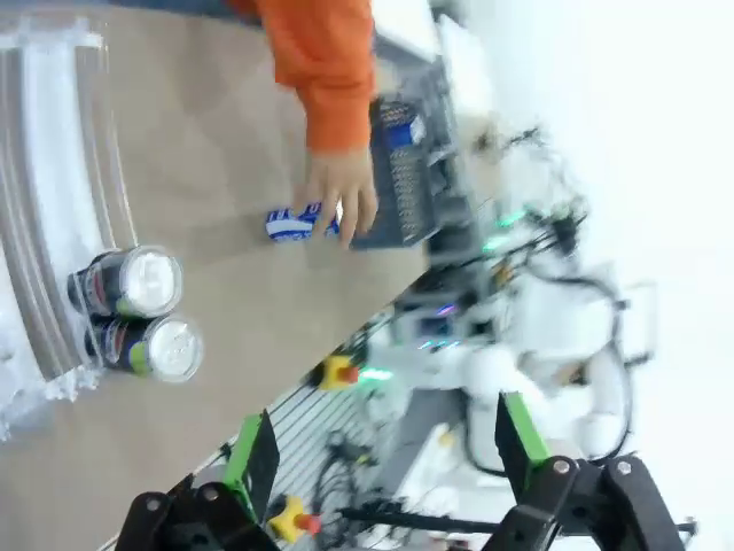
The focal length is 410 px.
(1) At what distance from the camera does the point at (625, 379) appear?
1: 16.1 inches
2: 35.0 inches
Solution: 2: 35.0 inches
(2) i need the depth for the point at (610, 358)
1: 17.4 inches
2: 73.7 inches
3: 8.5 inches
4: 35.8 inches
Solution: 4: 35.8 inches
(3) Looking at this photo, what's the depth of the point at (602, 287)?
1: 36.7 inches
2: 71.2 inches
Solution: 1: 36.7 inches
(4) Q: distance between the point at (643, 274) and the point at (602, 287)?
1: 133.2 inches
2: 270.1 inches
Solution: 1: 133.2 inches
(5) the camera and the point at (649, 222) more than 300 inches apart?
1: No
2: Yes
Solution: 1: No
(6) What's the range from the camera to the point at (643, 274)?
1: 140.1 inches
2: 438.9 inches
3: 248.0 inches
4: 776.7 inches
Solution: 1: 140.1 inches
